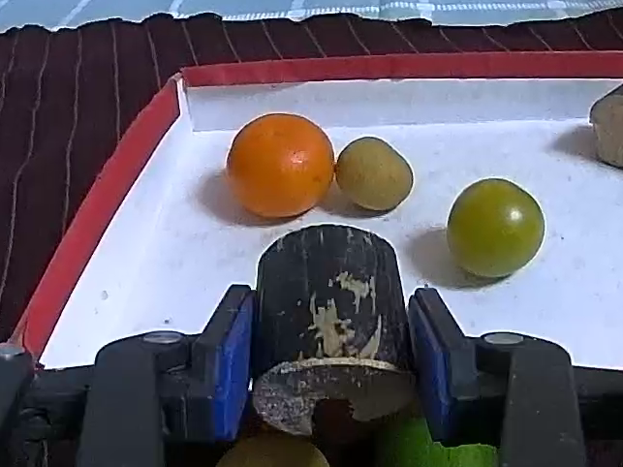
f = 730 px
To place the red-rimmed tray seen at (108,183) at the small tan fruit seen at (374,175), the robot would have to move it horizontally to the right in the image.
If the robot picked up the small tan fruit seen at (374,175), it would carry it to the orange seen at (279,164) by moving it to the left in the frame.
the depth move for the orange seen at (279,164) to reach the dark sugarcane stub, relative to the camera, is closer
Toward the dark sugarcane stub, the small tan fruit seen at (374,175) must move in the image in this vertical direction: down.
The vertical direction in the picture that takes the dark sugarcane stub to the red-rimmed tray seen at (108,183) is up.
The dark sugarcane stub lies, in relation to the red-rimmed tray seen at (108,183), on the right side of it in the image.
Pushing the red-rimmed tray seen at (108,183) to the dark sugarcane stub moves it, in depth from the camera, closer
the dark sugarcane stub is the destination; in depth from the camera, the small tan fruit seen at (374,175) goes closer
